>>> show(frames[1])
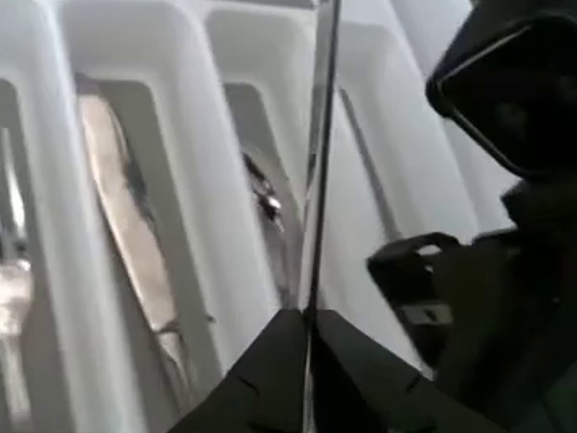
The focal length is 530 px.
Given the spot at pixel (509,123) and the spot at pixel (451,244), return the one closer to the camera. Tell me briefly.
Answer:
Looks like the spot at pixel (509,123).
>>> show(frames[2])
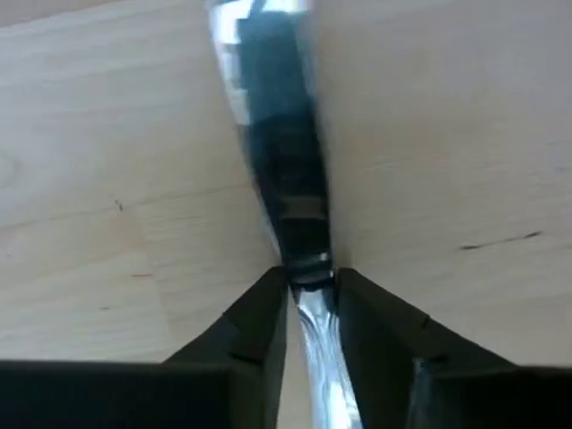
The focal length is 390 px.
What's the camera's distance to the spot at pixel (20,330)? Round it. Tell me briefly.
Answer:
11 centimetres.
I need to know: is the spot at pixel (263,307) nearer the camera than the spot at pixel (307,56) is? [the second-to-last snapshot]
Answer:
Yes
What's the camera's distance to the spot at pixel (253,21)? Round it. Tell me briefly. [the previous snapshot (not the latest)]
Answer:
Approximately 25 centimetres.
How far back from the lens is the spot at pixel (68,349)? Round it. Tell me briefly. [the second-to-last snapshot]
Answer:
I'd say 18 centimetres.
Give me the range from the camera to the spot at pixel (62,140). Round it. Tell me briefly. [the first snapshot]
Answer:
19 centimetres.
